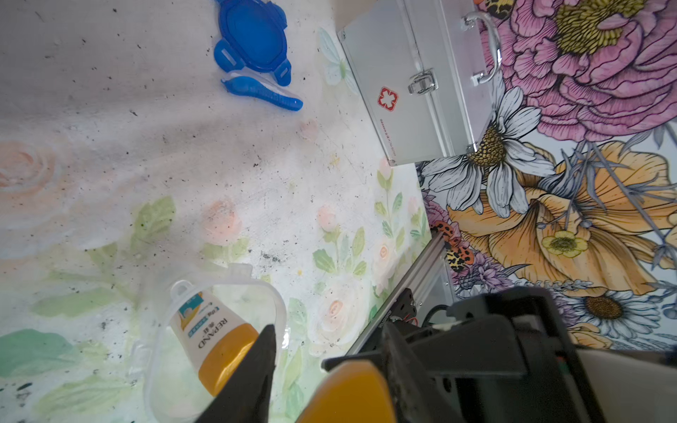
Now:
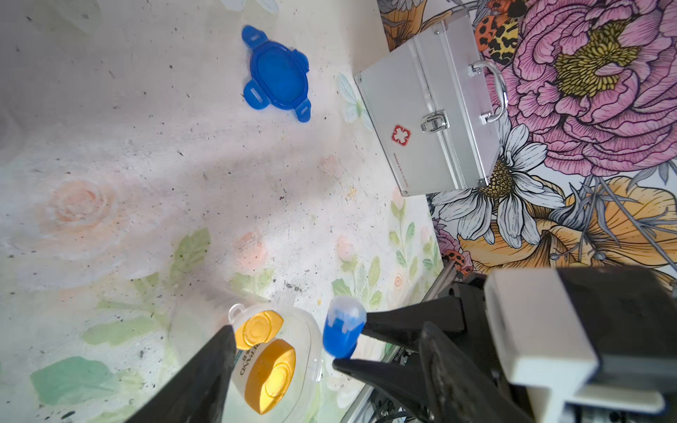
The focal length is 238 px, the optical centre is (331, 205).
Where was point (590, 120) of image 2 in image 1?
[588, 80]
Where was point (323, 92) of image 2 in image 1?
[301, 49]
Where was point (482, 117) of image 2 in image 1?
[474, 78]
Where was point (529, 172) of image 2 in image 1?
[521, 139]
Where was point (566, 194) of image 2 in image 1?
[557, 161]
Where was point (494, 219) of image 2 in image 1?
[483, 189]
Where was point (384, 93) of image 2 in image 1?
[369, 52]
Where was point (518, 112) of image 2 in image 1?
[514, 73]
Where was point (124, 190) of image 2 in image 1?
[68, 152]
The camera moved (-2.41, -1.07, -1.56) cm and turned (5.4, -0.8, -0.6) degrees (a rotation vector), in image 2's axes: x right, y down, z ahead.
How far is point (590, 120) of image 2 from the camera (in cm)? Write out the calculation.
Match in image 1: (588, 80)
Lens distortion: small, but non-square pixels can throw off triangulation
Depth by eye ≈ 40.5 cm
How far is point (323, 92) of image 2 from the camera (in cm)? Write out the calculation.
Match in image 1: (301, 49)
Lens distortion: small, but non-square pixels can throw off triangulation
Depth by eye ≈ 39.2 cm
